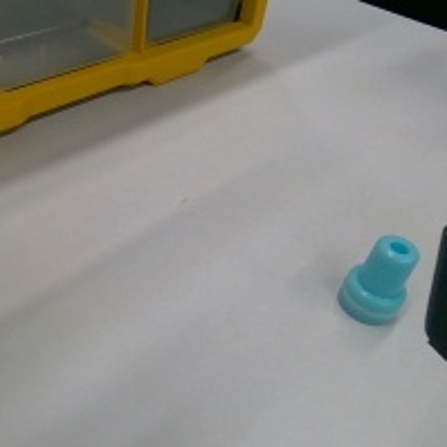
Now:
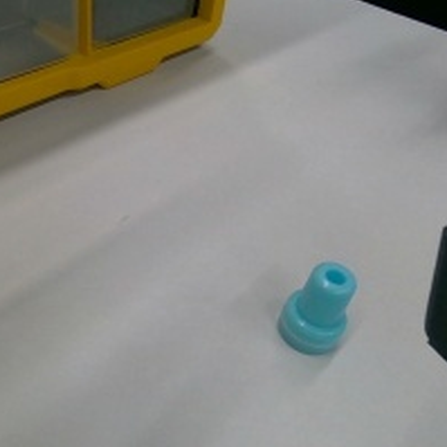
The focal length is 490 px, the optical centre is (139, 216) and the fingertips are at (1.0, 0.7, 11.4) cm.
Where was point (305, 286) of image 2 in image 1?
[367, 259]
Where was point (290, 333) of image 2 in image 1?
[353, 304]
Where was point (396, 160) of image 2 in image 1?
[433, 155]
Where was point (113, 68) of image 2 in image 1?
[162, 66]
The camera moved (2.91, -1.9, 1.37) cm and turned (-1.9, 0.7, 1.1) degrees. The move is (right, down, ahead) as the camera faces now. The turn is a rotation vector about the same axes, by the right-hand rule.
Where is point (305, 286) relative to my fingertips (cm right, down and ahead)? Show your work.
Match in image 1: (367, 259)
Lens distortion: small
Without the rotation = (367, 259) rotated by (1.9, -0.7, -1.1) degrees = (360, 238)
Shift in x = 360 - 305 = 55 px
Pixels from centre = 360 - 139 = 221 px
Depth = (focal length · move right - pixels from centre · move ahead) / shift = (490 · 2.91 - 221 · 1.37) / 55 = (1425.9 - 302.77) / 55 = 1123.13 / 55 = 20.4 cm
Right of the camera = (x - centre x) · depth / focal length = (305 - 139) · 20.4 / 490 = 6.9 cm
Down from the camera = (y - centre y) · depth / focal length = (286 - 216) · 20.4 / 490 = 2.9 cm
Offset = (right, down, depth) - fingertips = (6.9, 2.9, 20.4) - (1.0, 0.7, 11.4) = (5.9, 2.2, 9.0) cm
Would the fingertips close on that exact spot? no
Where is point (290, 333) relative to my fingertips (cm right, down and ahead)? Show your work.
Match in image 1: (353, 304)
Lens distortion: small
Without the rotation = (353, 304) rotated by (1.9, -0.7, -1.1) degrees = (346, 283)
Shift in x = 346 - 290 = 56 px
Pixels from centre = 346 - 139 = 207 px
Depth = (focal length · move right - pixels from centre · move ahead) / shift = (490 · 2.91 - 207 · 1.37) / 56 = (1425.9 - 283.59) / 56 = 1142.31 / 56 = 20.4 cm
Right of the camera = (x - centre x) · depth / focal length = (290 - 139) · 20.4 / 490 = 6.3 cm
Down from the camera = (y - centre y) · depth / focal length = (333 - 216) · 20.4 / 490 = 4.9 cm
Offset = (right, down, depth) - fingertips = (6.3, 4.9, 20.4) - (1.0, 0.7, 11.4) = (5.3, 4.2, 9.0) cm
Would the fingertips close on that exact spot? no
